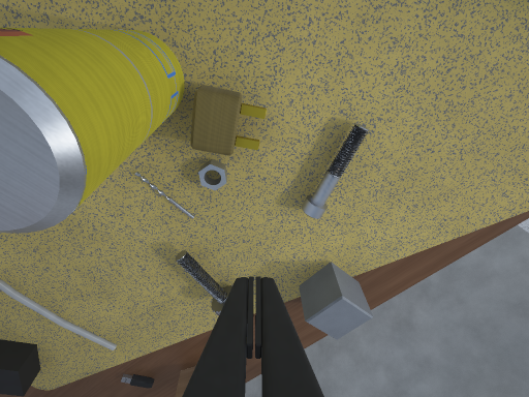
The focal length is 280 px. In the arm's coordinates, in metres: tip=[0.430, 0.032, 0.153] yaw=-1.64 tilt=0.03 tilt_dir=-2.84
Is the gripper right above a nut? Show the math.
Nut: at (210, 181)
Going straight down, the gripper lands at: (254, 180)
Gap right in the image ~ -0.034 m
Gap up in the image ~ 0.002 m
Image right, in the arm's axes = (cos(yaw), sin(yaw)) = (cos(-1.64), sin(-1.64)) = (-0.069, -0.998)
Image up, in the arm's axes = (-sin(yaw), cos(yaw)) = (0.998, -0.069)
Move = gap right * image right + gap up * image up = -0.034 * (-0.069, -0.998) + 0.002 * (0.998, -0.069) = (0.004, 0.034) m
New position = tip + move = (0.430, 0.032) + (0.004, 0.034) = (0.434, 0.066) m
Length of the move = sqrt(0.004**2 + 0.034**2) = 0.034 m
Lined up (within 0.02 m)? 0.034 >= 0.02, so no
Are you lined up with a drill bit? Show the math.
Drill bit: at (168, 199)
Going straight down, the gripper lands at: (254, 180)
Gap right in the image ~ -0.068 m
Gap up in the image ~ -0.016 m
Image right, in the arm's axes = (cos(yaw), sin(yaw)) = (cos(-1.64), sin(-1.64)) = (-0.069, -0.998)
Image up, in the arm's axes = (-sin(yaw), cos(yaw)) = (0.998, -0.069)
Move = gap right * image right + gap up * image up = -0.068 * (-0.069, -0.998) + (-0.016) * (0.998, -0.069) = (-0.011, 0.069) m
New position = tip + move = (0.430, 0.032) + (-0.011, 0.069) = (0.419, 0.101) m
Length of the move = sqrt((-0.011)**2 + 0.069**2) = 0.070 m
Lined up (within 0.02 m)? 0.070 >= 0.02, so no
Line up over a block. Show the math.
Block: at (334, 302)
Going straight down, the gripper lands at: (254, 180)
Gap right in the image ~ 0.068 m
Gap up in the image ~ -0.093 m
Image right, in the arm's axes = (cos(yaw), sin(yaw)) = (cos(-1.64), sin(-1.64)) = (-0.069, -0.998)
Image up, in the arm's axes = (-sin(yaw), cos(yaw)) = (0.998, -0.069)
Move = gap right * image right + gap up * image up = 0.068 * (-0.069, -0.998) + (-0.093) * (0.998, -0.069) = (-0.098, -0.061) m
New position = tip + move = (0.430, 0.032) + (-0.098, -0.061) = (0.332, -0.029) m
Length of the move = sqrt((-0.098)**2 + (-0.061)**2) = 0.115 m
Already lined up (within 0.02 m)? 0.115 >= 0.02, so no
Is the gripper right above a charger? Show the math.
Charger: at (220, 121)
Going straight down, the gripper lands at: (254, 180)
Gap right in the image ~ -0.021 m
Gap up in the image ~ 0.054 m
Image right, in the arm's axes = (cos(yaw), sin(yaw)) = (cos(-1.64), sin(-1.64)) = (-0.069, -0.998)
Image up, in the arm's axes = (-sin(yaw), cos(yaw)) = (0.998, -0.069)
Move = gap right * image right + gap up * image up = -0.021 * (-0.069, -0.998) + 0.054 * (0.998, -0.069) = (0.055, 0.017) m
New position = tip + move = (0.430, 0.032) + (0.055, 0.017) = (0.485, 0.049) m
Length of the move = sqrt(0.055**2 + 0.017**2) = 0.058 m
Lined up (within 0.02 m)? 0.058 >= 0.02, so no
